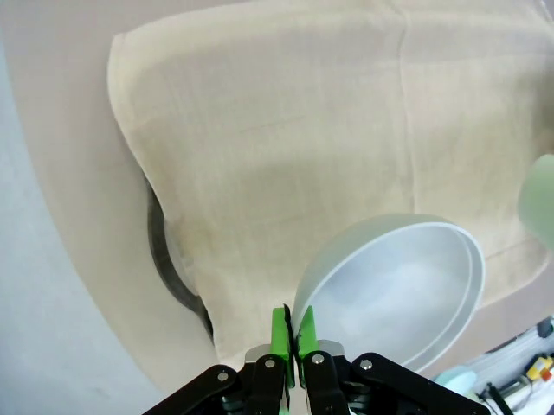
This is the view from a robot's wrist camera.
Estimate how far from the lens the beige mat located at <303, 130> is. 22.3 centimeters.
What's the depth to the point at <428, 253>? 15.2 centimeters.
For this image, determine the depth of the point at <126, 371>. 28.6 centimeters.
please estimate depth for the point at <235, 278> 26.1 centimeters.
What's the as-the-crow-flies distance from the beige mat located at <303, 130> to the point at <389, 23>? 11.4 centimeters.
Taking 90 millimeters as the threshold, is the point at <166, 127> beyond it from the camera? Yes.
